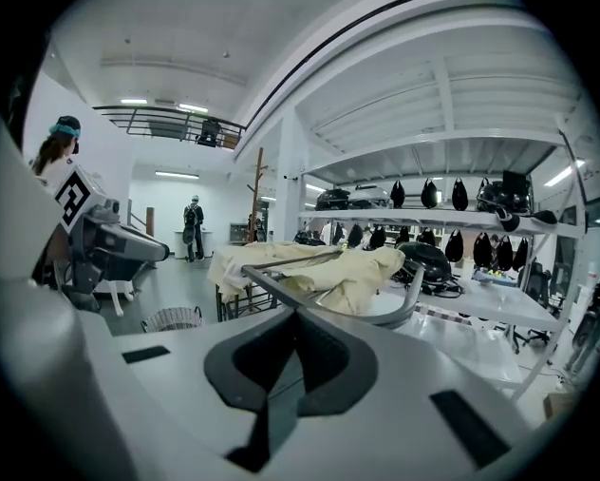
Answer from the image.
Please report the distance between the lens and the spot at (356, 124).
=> about 174 cm
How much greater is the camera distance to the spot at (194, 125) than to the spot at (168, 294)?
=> about 116 cm
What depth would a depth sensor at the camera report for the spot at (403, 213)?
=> about 67 cm
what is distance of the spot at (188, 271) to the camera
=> about 257 cm
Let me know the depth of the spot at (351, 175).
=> about 133 cm
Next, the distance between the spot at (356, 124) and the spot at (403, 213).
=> about 197 cm
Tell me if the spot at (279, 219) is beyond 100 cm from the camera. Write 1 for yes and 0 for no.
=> 1
